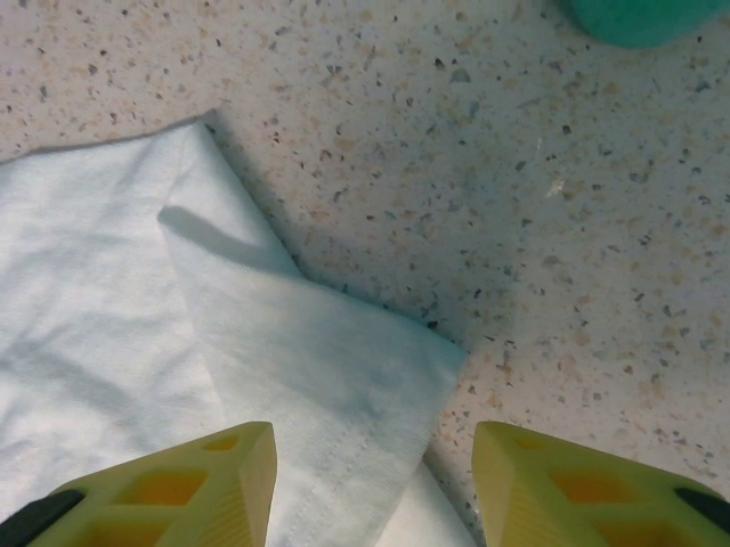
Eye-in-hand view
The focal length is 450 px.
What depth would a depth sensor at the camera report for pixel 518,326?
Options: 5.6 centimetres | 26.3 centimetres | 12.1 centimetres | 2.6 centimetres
12.1 centimetres
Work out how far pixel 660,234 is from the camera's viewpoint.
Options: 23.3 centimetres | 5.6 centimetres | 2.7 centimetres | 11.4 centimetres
11.4 centimetres
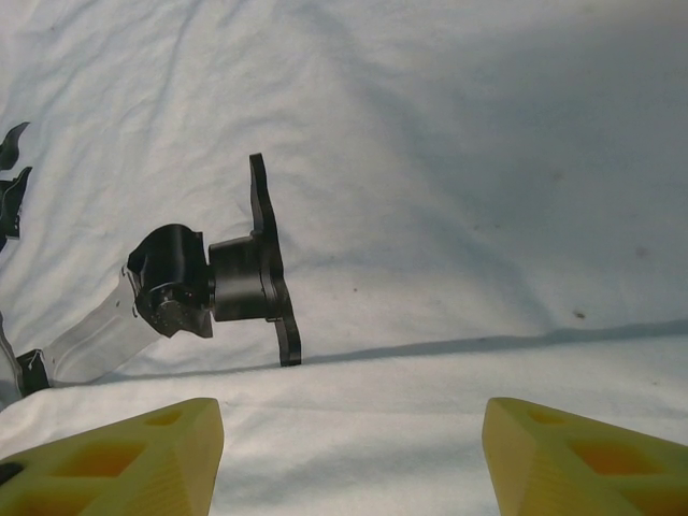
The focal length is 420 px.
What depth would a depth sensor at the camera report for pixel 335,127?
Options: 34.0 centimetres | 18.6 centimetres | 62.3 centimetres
18.6 centimetres
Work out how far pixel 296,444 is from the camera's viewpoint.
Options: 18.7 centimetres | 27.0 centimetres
18.7 centimetres
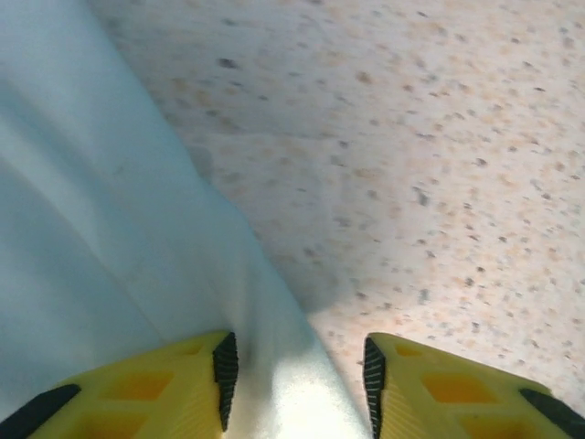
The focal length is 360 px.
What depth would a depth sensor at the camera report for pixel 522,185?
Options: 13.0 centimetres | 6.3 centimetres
13.0 centimetres
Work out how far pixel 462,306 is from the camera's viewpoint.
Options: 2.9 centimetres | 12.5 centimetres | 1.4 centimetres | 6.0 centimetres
12.5 centimetres
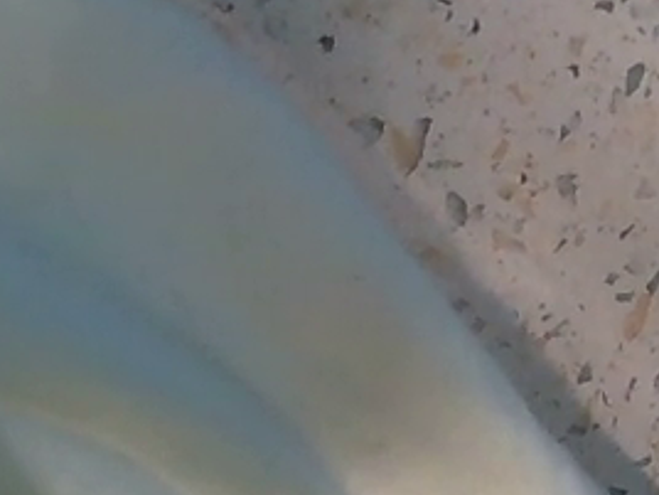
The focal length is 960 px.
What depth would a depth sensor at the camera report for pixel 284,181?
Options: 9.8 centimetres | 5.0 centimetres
9.8 centimetres
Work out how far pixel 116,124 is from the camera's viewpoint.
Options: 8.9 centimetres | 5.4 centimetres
8.9 centimetres
